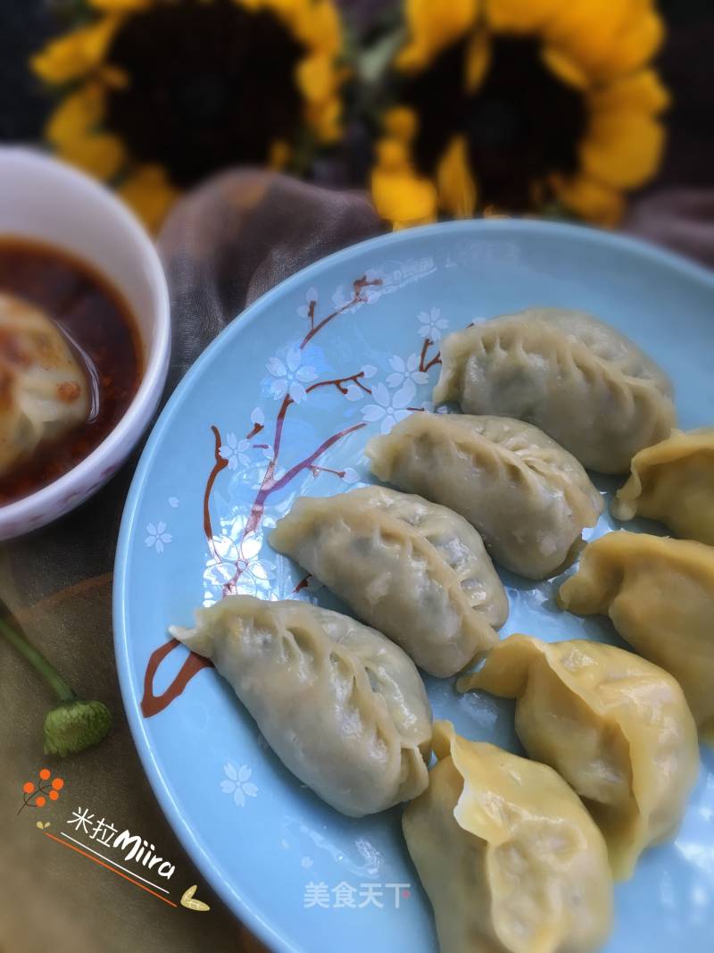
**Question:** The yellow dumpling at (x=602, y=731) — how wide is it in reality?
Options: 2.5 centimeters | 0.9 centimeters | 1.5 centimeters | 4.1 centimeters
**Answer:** 4.1 centimeters

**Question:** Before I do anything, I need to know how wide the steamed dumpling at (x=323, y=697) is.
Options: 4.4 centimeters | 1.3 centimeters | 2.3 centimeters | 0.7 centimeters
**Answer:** 4.4 centimeters

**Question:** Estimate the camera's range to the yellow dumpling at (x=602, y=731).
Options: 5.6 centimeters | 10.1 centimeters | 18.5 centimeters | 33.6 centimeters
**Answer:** 33.6 centimeters

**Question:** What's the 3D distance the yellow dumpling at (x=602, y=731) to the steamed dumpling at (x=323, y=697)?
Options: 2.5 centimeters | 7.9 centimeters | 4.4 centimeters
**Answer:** 7.9 centimeters

